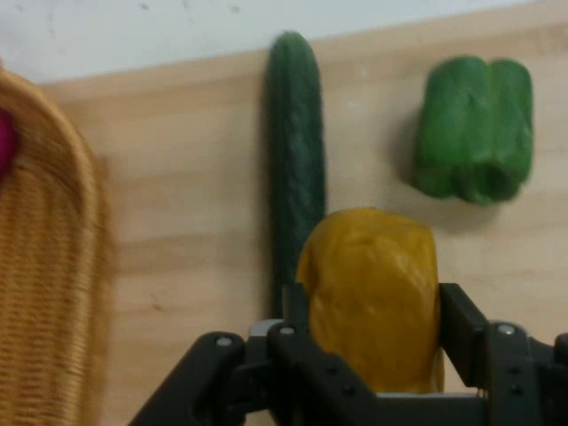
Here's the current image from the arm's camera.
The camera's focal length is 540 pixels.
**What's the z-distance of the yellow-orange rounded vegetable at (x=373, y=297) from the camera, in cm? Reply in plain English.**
The range from the camera to the yellow-orange rounded vegetable at (x=373, y=297) is 16cm.

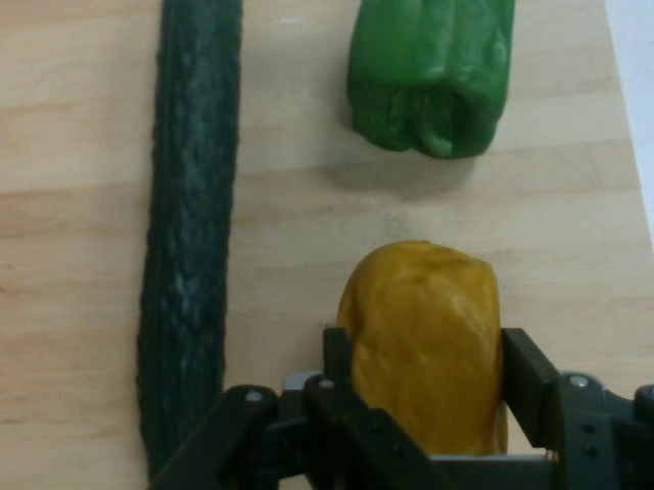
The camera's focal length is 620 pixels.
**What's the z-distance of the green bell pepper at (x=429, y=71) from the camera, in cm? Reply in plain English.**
The range from the camera to the green bell pepper at (x=429, y=71) is 23cm.

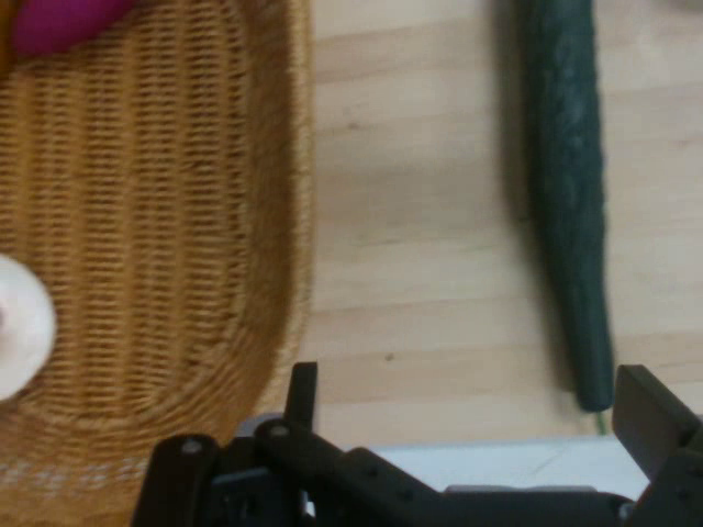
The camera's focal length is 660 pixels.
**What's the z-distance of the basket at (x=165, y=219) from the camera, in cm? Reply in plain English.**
The range from the camera to the basket at (x=165, y=219) is 35cm.

